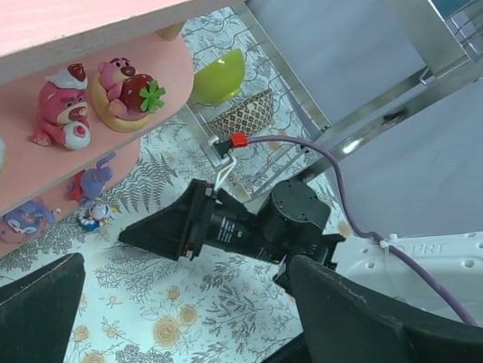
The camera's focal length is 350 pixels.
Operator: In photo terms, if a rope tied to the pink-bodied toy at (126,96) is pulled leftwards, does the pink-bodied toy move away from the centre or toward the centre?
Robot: away from the centre
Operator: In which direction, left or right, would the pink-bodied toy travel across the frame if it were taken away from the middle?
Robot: left
